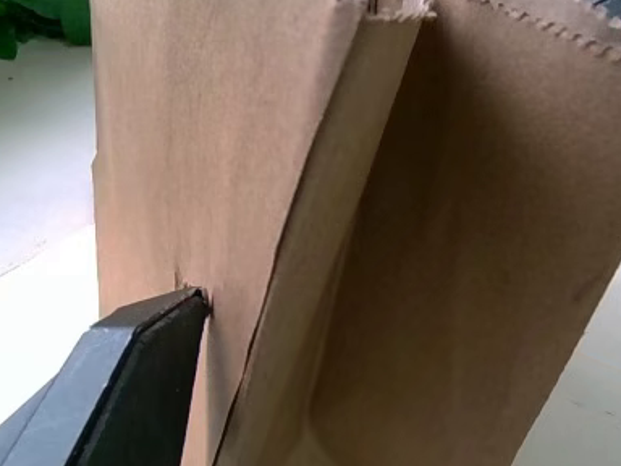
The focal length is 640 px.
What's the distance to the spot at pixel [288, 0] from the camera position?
72 millimeters
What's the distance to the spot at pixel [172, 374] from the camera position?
82 millimeters
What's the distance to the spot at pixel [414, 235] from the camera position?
88 millimeters
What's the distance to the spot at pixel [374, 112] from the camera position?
72 millimeters
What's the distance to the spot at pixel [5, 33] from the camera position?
371 millimeters
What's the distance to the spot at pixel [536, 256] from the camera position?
77 millimeters
